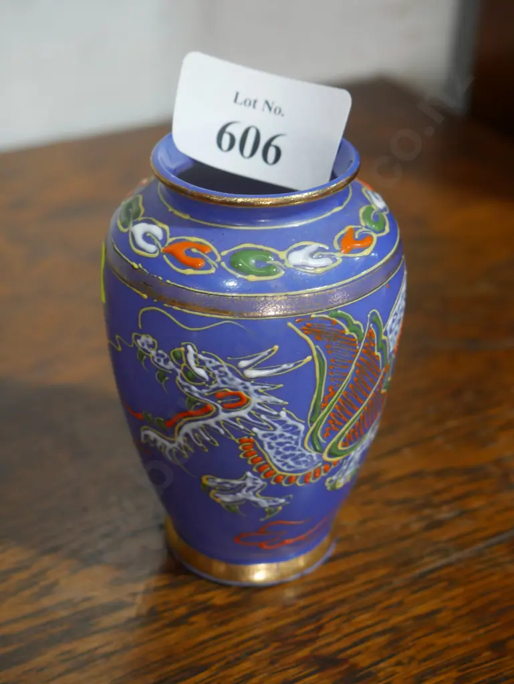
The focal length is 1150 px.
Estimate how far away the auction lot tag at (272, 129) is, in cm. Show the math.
Edge pixels: (174, 103), (339, 146)
Real size ≈ 4.6 cm
Size in pixels = √((339 − 174)² + (146 − 103)²) = 171 px
Depth = focal length × real size / size in pixels = 1150 × 4.6 / 171 = 30.9 cm
